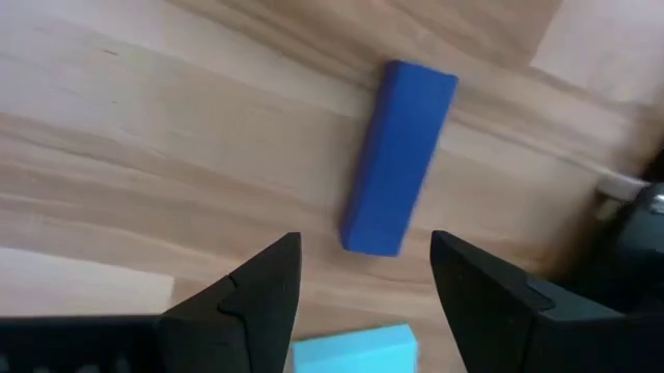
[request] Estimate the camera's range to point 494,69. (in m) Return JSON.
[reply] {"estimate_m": 0.139}
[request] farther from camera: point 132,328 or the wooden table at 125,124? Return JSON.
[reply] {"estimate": "wooden table at 125,124"}
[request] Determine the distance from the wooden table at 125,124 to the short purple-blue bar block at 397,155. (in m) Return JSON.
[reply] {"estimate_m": 0.102}
